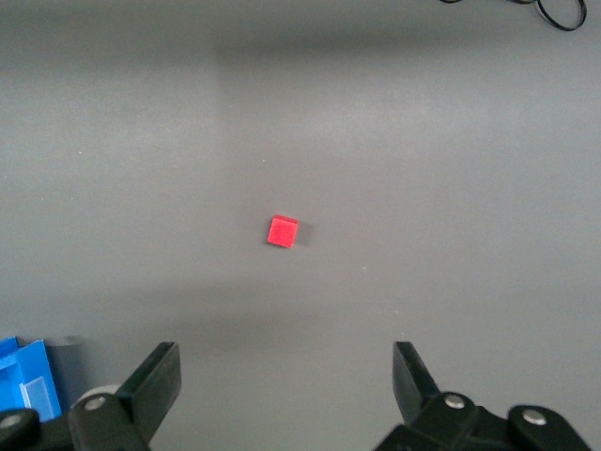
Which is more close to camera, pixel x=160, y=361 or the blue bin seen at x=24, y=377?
pixel x=160, y=361
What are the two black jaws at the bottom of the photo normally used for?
Grasping and holding objects
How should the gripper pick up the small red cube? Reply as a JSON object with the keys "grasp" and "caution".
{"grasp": "Line the fingers up with two opposite sides of the cube and close them gently", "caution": "The cube is turned slightly, so rotate the gripper to match before closing"}
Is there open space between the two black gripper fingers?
Yes, the two fingers are spread apart with a gap between them.
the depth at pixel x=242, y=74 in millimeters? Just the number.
516
